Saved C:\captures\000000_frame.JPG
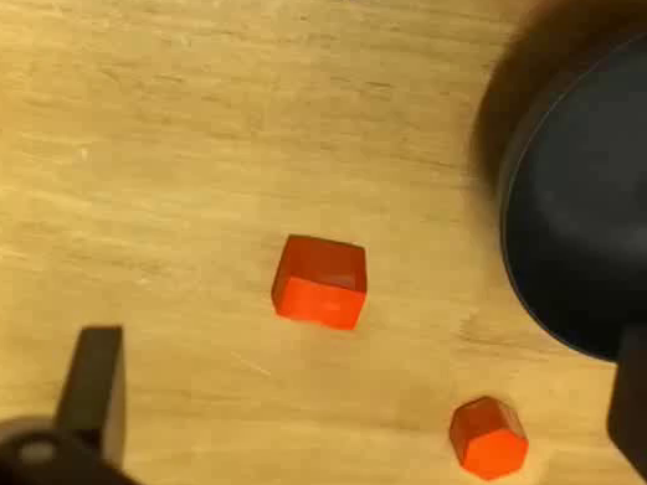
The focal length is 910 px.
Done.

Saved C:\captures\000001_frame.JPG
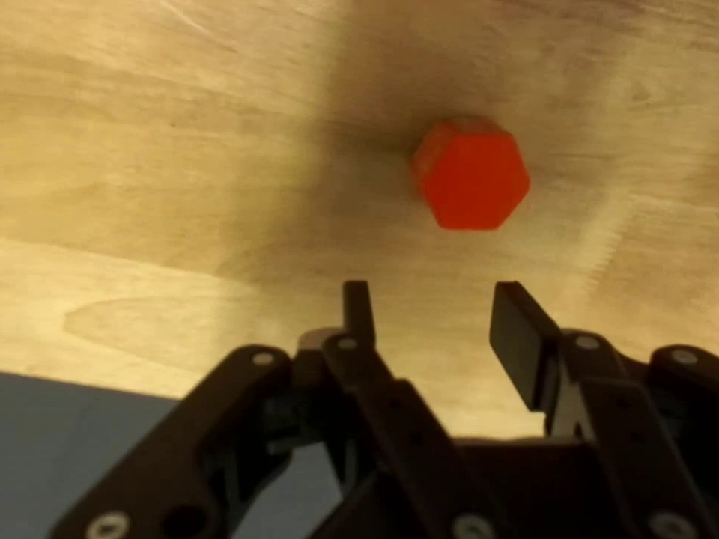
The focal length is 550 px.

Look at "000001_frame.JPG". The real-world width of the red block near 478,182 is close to 3.5 cm.
